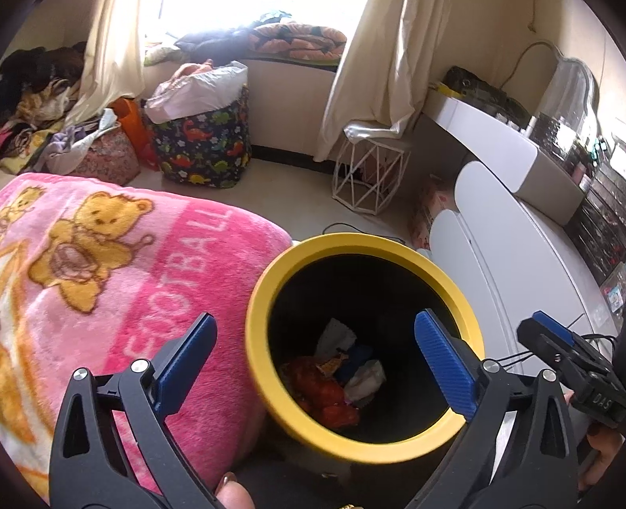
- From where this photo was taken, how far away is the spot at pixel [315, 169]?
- About 145.2cm.
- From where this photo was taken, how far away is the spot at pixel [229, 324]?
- About 23.2cm.
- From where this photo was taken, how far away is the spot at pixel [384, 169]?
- About 113.0cm.
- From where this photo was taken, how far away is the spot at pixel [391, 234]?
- About 119.5cm.
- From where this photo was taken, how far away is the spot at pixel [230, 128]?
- About 96.3cm.
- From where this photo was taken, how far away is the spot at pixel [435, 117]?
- About 85.4cm.
